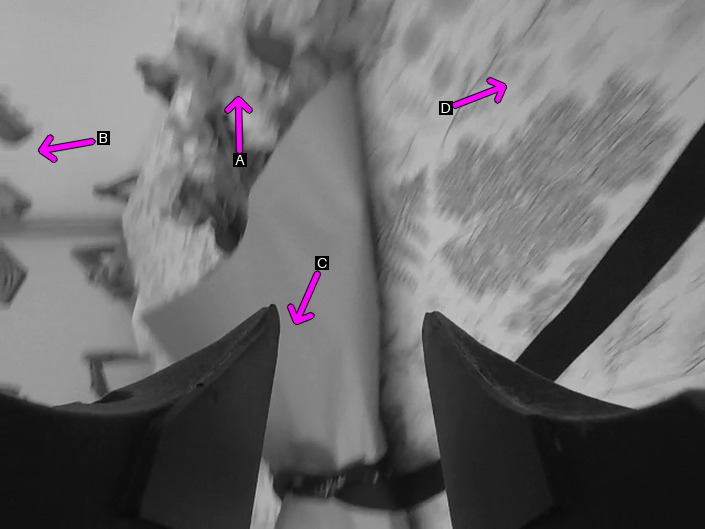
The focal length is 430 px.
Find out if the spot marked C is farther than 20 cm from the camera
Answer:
yes
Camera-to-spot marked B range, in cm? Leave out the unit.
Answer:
71.5
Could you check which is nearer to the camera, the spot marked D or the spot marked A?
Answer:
spot marked D
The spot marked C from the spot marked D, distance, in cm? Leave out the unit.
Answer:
24.3
